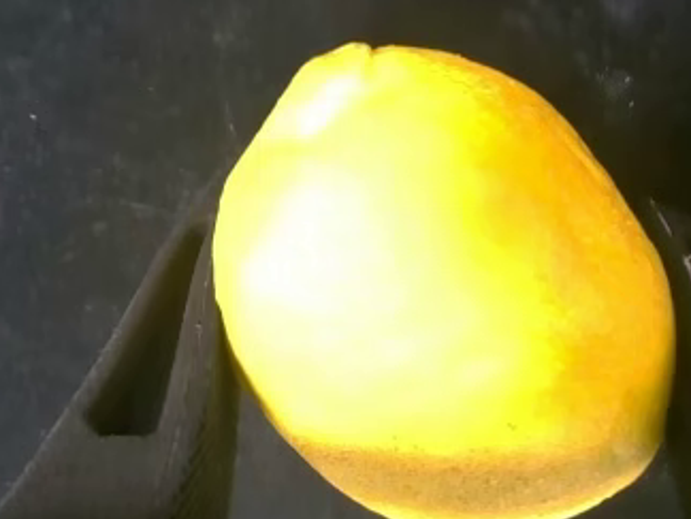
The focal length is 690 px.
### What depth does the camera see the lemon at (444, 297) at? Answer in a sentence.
The lemon at (444, 297) appears at a camera distance of 3.1 in.

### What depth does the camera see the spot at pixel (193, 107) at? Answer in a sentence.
The spot at pixel (193, 107) appears at a camera distance of 4.7 in.

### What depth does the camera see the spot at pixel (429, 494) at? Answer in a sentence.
The spot at pixel (429, 494) appears at a camera distance of 3.6 in.

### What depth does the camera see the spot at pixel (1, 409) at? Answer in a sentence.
The spot at pixel (1, 409) appears at a camera distance of 6.2 in.

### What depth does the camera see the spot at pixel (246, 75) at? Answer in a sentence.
The spot at pixel (246, 75) appears at a camera distance of 4.5 in.

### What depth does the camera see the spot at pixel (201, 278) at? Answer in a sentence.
The spot at pixel (201, 278) appears at a camera distance of 3.9 in.

